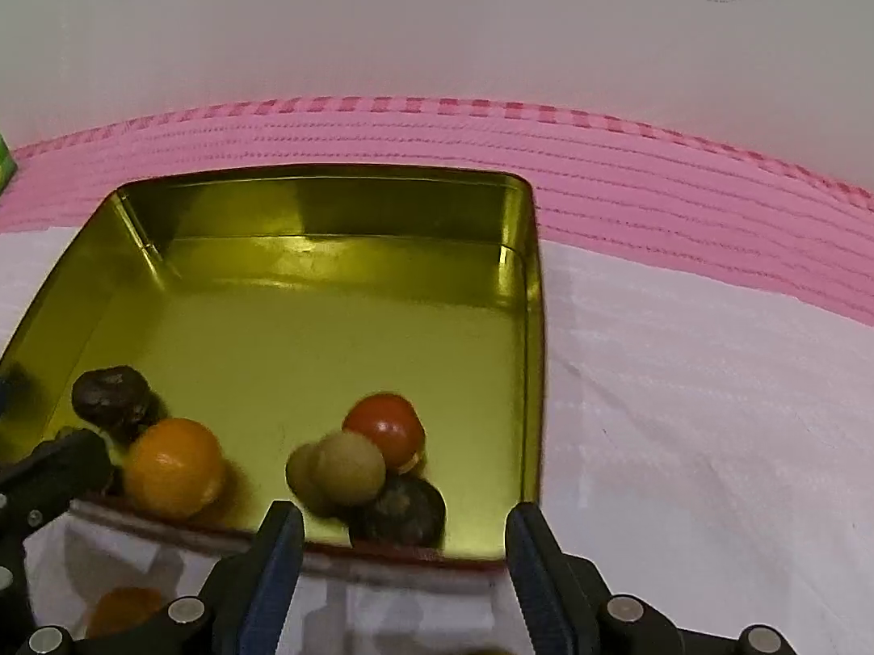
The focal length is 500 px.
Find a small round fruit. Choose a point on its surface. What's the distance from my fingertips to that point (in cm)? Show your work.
Where the fingertips would meet: at (406, 522), depth: about 12.9 cm
Small round fruit: at (386, 418), depth: about 17.5 cm
Ahead = object depth - fingertip depth = 17.5 - 12.9 = 4.6 cm
Right of the fingertips: about -0.7 cm
Down from the fingertips: about -2.5 cm
Straight-line distance = sqrt(ahead^2 + right^2 + down^2) = sqrt(4.6^2 + (-0.7)^2 + (-2.5)^2) = 5.3 cm
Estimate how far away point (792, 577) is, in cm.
15.1
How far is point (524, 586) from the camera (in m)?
0.094
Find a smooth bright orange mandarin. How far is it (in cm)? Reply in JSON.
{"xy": [174, 470], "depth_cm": 16.3}
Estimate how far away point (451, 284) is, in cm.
24.2
